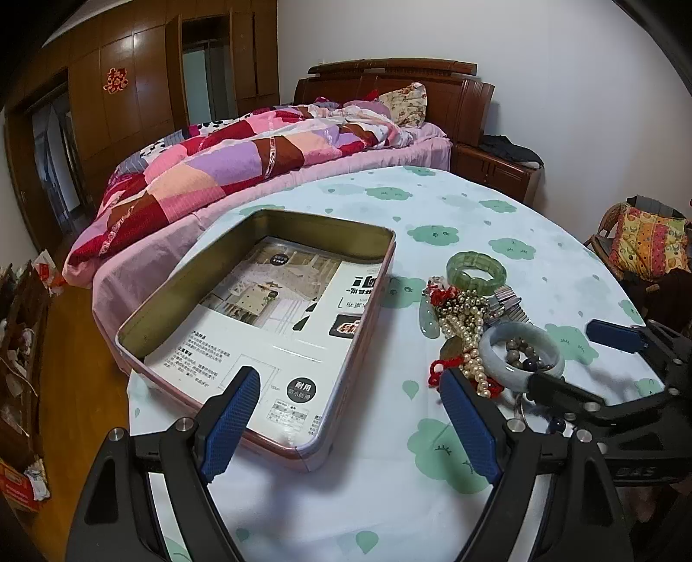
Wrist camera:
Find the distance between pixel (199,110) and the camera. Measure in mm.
2620
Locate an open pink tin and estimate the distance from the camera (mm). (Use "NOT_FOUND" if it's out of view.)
(264,329), 200 mm
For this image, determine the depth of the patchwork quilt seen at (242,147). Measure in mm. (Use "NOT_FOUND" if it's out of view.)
802
